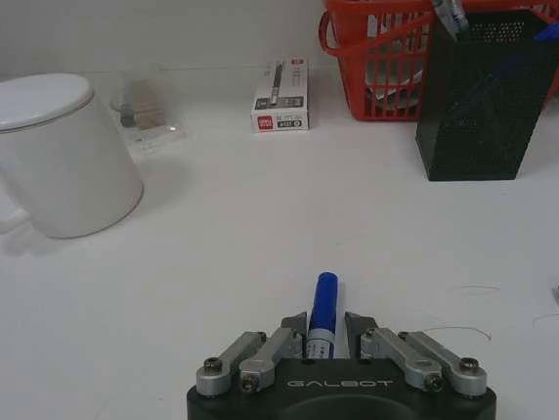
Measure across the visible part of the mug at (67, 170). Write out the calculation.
Physical size ≈ 12.3 cm
Edge pixels: (20, 78), (98, 231)
Size in pixels = √((98 - 20)² + (231 - 78)²) = 172 px
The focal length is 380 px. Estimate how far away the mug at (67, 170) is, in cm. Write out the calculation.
Distance = focal length · physical size / size in pixels = 380 · 12.3 / 172 = 27.2 cm
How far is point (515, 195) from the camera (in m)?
0.30
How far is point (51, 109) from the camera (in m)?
0.24
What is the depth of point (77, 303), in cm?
24.9
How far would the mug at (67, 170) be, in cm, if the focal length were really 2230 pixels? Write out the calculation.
Distance = focal length · physical size / size in pixels = 2230 · 12.3 / 172 = 159.5 cm
